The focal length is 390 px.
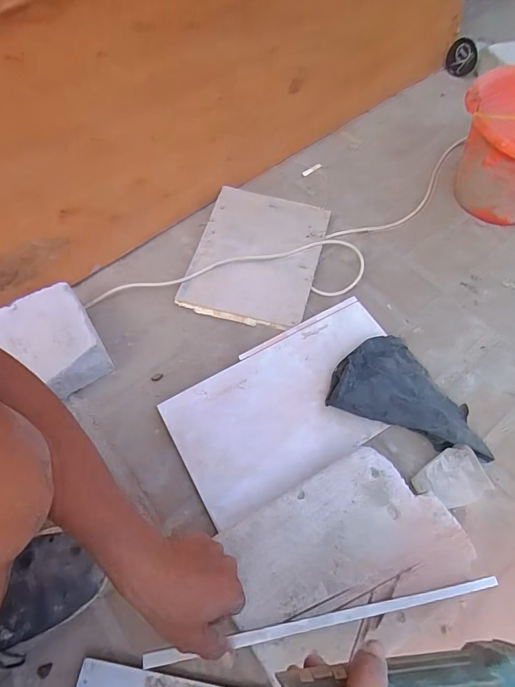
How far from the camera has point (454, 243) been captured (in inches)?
31.05

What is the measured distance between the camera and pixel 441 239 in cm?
79.2

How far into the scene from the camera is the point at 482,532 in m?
0.539

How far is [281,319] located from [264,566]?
1.295 ft

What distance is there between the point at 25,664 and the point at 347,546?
415 millimetres

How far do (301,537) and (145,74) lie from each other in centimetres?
71.7

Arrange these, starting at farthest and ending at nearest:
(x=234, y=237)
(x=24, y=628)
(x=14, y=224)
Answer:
(x=234, y=237) → (x=14, y=224) → (x=24, y=628)

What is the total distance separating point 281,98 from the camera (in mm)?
812

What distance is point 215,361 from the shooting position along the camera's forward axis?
67.2 cm

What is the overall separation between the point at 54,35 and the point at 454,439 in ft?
2.594

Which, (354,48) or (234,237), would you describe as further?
(354,48)

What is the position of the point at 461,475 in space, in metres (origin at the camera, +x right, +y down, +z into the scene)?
(0.281, 0.182, 0.537)

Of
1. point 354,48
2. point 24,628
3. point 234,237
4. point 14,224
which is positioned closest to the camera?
point 24,628

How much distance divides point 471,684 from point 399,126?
1.039 m

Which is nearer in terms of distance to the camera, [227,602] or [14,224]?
[227,602]

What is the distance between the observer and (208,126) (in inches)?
29.27

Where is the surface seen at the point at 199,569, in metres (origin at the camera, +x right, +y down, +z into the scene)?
(-0.057, 0.222, 0.385)

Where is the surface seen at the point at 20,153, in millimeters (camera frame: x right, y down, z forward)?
(-352, -281, 578)

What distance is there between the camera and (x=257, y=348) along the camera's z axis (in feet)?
2.200

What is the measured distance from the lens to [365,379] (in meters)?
0.596

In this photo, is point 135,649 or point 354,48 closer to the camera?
point 135,649

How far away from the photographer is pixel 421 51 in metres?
1.044

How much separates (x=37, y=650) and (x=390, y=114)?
1227 mm
